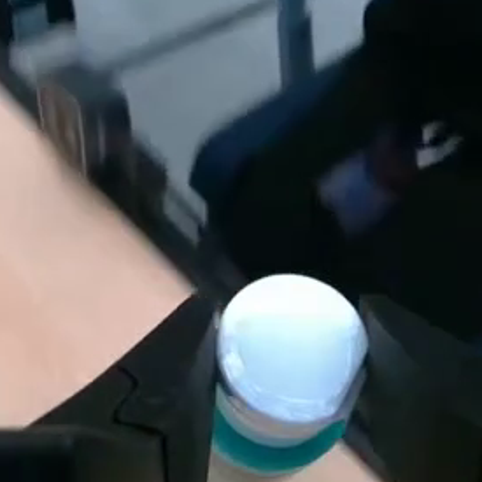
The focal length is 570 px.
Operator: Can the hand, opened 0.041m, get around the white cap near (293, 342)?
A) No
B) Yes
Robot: B)
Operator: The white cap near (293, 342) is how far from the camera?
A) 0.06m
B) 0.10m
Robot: B)
